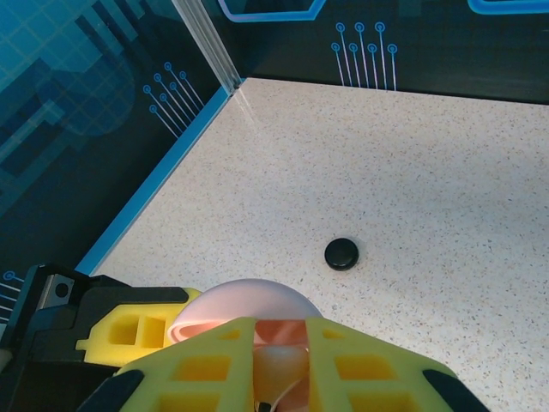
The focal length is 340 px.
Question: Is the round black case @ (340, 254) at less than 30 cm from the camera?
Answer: No.

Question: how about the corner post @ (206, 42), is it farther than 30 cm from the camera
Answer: Yes.

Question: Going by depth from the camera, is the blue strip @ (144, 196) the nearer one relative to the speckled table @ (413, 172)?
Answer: No.

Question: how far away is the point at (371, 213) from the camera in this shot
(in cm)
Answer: Its depth is about 51.7 cm.

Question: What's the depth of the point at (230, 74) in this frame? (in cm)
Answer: Estimated at 85.6 cm.

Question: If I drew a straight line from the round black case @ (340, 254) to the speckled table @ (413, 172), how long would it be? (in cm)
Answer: roughly 18.1 cm

